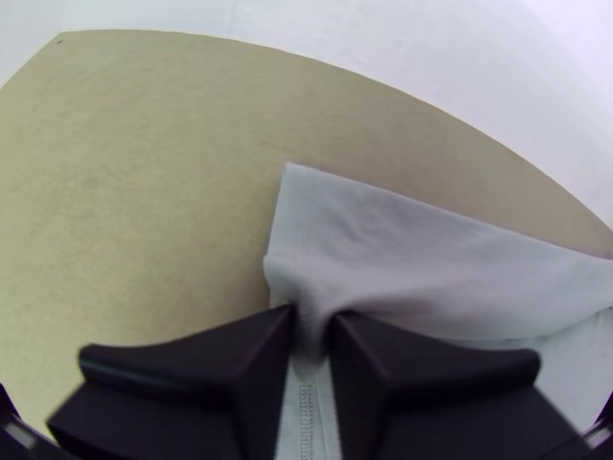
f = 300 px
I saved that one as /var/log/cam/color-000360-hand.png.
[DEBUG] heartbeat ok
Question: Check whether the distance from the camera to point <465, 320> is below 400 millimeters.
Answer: Yes

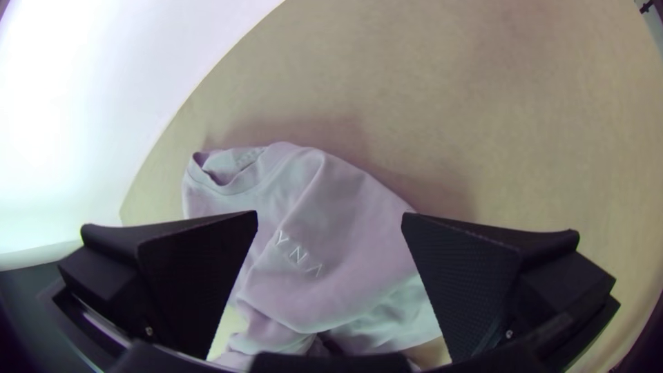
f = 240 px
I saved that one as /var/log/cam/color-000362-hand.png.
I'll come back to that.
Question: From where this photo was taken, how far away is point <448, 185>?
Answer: Roughly 158 millimeters

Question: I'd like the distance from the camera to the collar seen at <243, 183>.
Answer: Roughly 204 millimeters

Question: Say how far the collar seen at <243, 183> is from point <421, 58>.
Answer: Roughly 183 millimeters

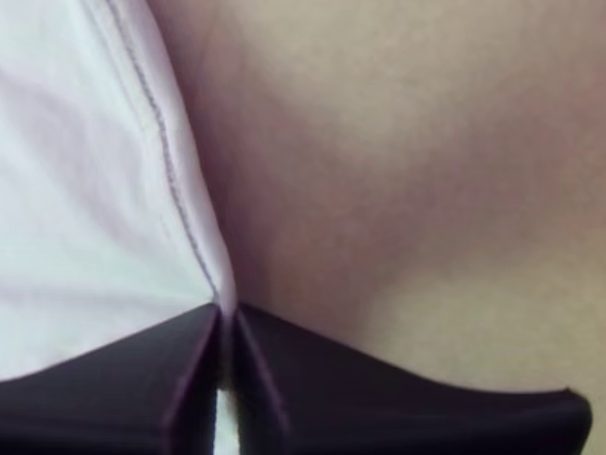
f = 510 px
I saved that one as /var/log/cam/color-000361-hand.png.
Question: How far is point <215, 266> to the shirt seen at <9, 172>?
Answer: Roughly 80 millimeters

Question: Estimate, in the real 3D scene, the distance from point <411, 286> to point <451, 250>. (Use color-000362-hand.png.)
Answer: Roughly 100 millimeters

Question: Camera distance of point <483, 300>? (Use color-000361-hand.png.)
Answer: Roughly 112 millimeters

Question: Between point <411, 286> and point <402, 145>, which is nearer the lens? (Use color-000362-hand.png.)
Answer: Point <411, 286>

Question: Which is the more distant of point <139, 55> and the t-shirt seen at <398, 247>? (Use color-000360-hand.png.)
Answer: Point <139, 55>

